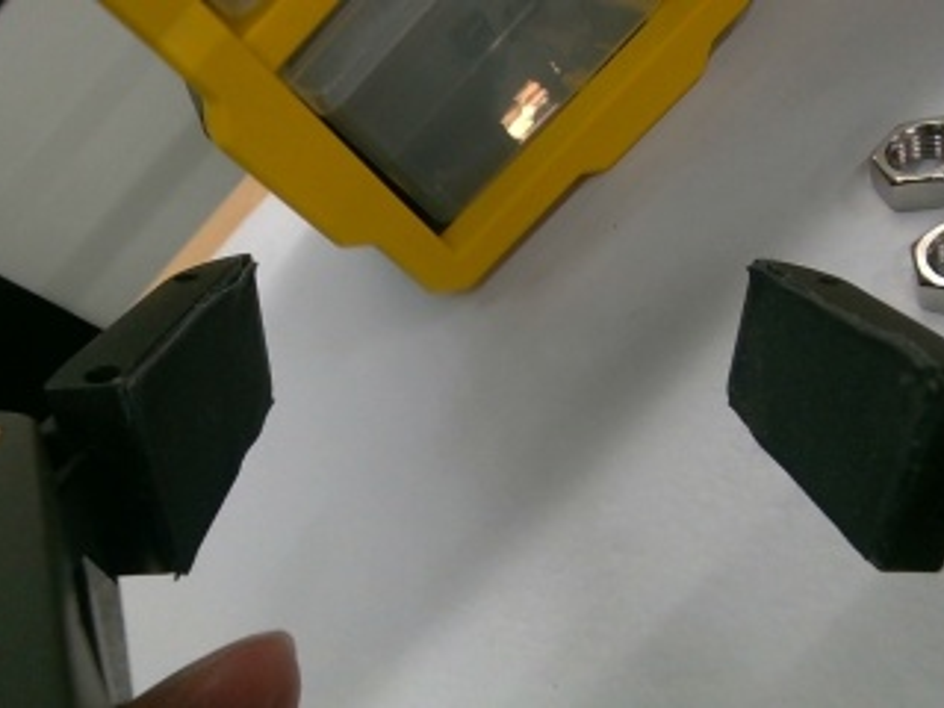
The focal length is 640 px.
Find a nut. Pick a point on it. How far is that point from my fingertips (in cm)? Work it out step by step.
Where the fingertips would meet: pixel (490, 326), depth ≈ 10.8 cm
Nut: pixel (930, 154), depth ≈ 16.8 cm
Ahead = object depth − fingertip depth = 16.8 − 10.8 = 6.0 cm
Right of the fingertips ≈ 11.9 cm
Down from the fingertips ≈ -4.8 cm
Total distance = √(ahead² + right² + down²) = √(6.0² + 11.9² + (-4.8)²) = 14.2 cm
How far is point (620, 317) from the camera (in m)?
0.205
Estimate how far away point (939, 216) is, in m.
0.163
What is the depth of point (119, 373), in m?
0.072
